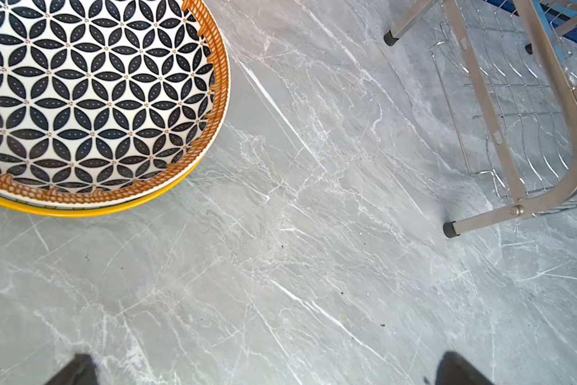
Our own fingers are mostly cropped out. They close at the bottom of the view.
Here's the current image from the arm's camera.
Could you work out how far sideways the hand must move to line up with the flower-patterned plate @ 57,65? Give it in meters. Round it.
left 0.16
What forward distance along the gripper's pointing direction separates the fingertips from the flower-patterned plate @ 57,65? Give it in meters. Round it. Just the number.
0.21
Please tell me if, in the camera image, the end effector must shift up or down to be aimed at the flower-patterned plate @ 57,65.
up
